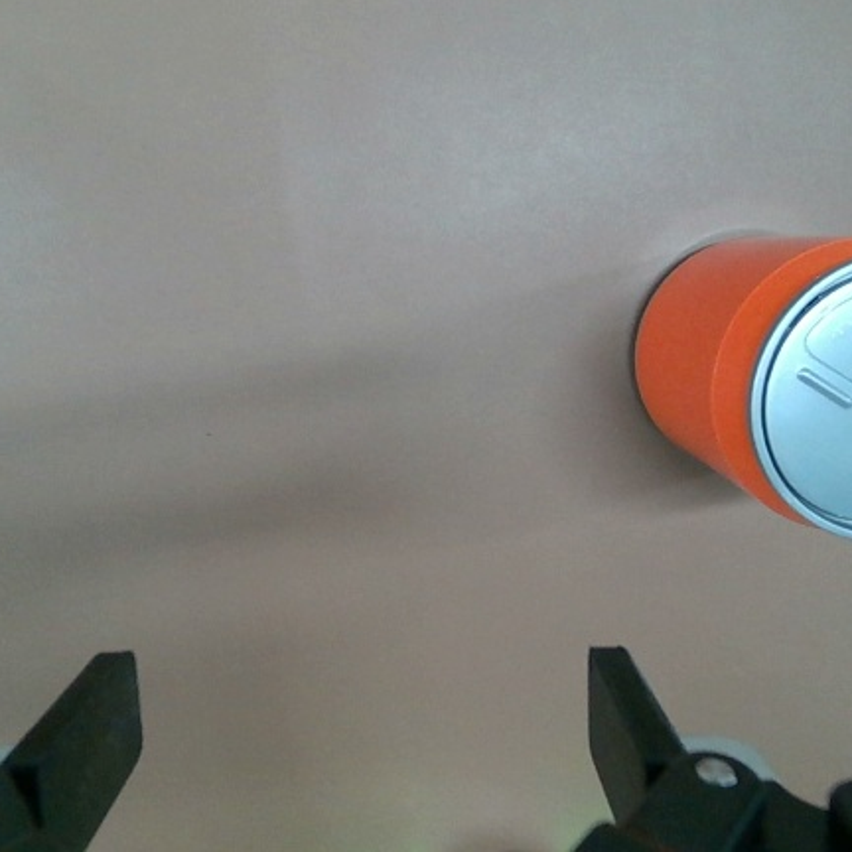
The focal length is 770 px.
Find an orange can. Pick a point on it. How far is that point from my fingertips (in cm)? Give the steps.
Where the fingertips would meet: pixel (364, 659), depth ~ 16.4 cm
Orange can: pixel (851, 377), depth ~ 42.2 cm
Forward = object depth - fingertip depth = 42.2 - 16.4 = 25.8 cm
Right of the fingertips ~ 25.3 cm
Down from the fingertips ~ -6.2 cm
Total distance = sqrt(forward**2 + right**2 + down**2) = sqrt(25.8**2 + 25.3**2 + (-6.2)**2) = 36.7 cm
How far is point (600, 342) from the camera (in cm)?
62.2
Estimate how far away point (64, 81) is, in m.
0.588
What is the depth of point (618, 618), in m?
0.666
